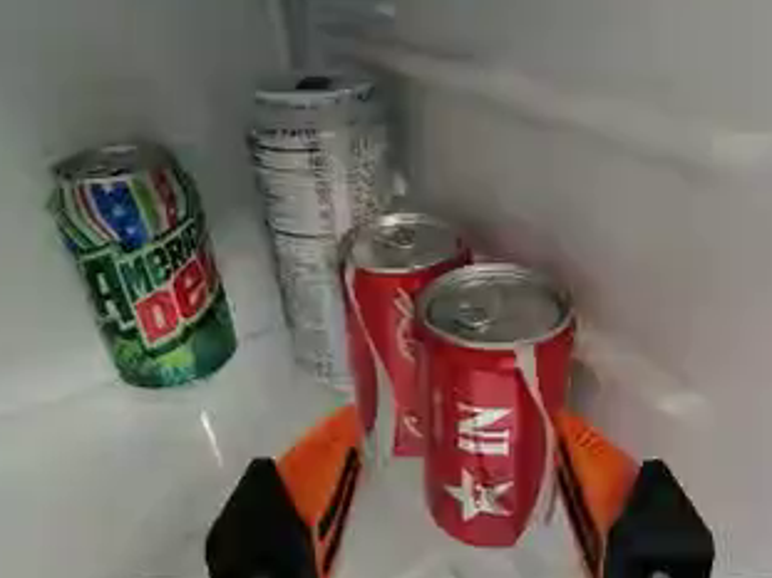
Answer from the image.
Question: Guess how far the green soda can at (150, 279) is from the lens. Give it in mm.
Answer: 287mm

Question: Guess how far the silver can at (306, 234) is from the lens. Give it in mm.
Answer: 271mm

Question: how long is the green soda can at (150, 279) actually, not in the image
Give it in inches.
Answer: 5.0in

